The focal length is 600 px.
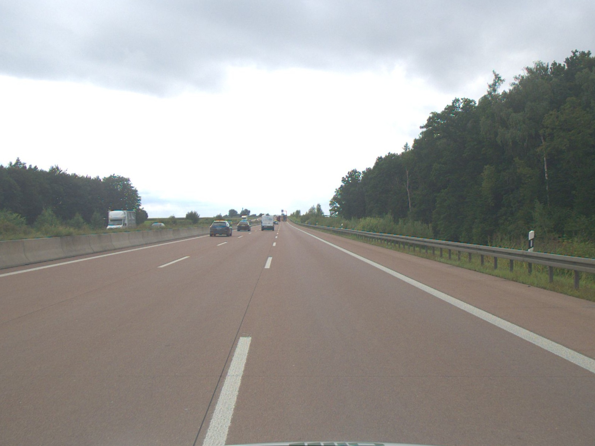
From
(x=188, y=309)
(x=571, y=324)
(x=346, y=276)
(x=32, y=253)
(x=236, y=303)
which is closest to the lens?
(x=571, y=324)

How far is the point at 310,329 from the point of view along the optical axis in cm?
855

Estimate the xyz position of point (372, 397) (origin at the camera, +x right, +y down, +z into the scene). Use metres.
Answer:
(0.67, 1.48, 5.33)

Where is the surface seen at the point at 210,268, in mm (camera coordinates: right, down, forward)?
(-2789, 1397, 19286)

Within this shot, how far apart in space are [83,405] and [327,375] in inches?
89.4

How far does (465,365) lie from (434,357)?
0.45m

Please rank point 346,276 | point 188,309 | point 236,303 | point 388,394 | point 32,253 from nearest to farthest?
point 388,394 → point 188,309 → point 236,303 → point 346,276 → point 32,253

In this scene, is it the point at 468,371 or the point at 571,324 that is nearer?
the point at 468,371

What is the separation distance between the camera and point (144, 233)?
38.3m

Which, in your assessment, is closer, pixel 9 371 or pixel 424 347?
pixel 9 371

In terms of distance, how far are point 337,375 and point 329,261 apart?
17.3 metres

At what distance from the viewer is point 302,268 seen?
19.6 metres

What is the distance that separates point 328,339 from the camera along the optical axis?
7.78 meters

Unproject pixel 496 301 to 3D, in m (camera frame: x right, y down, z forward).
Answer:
(3.91, 1.47, 11.76)

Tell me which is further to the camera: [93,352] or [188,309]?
[188,309]

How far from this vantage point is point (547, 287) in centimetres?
1431

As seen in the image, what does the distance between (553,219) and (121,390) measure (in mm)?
78808

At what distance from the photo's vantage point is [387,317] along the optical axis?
9687mm

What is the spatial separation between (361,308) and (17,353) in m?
5.67

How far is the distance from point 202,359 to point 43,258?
55.6 feet

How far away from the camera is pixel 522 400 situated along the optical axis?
5.17 m

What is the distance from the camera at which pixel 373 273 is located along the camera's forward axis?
18046 mm

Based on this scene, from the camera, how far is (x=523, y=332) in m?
8.40
